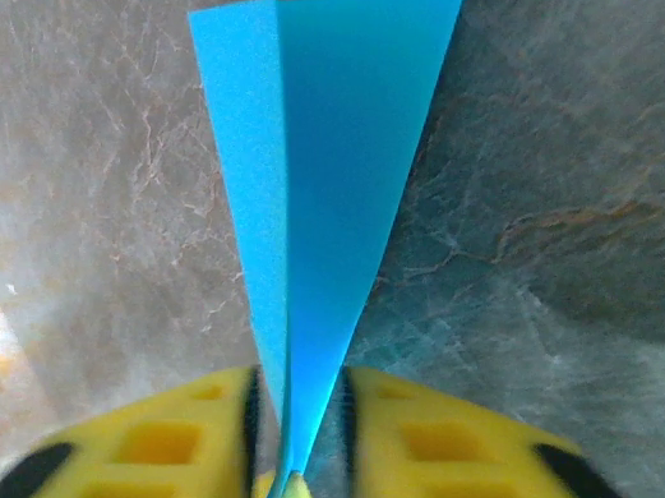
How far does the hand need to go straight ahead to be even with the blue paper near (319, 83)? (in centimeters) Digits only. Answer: 2.1
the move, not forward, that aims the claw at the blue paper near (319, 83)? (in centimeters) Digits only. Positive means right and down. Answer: 0.3, -5.3
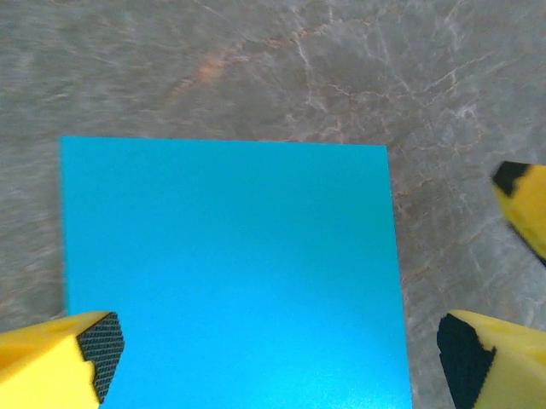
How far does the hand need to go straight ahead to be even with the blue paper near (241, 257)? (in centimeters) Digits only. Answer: 7.9
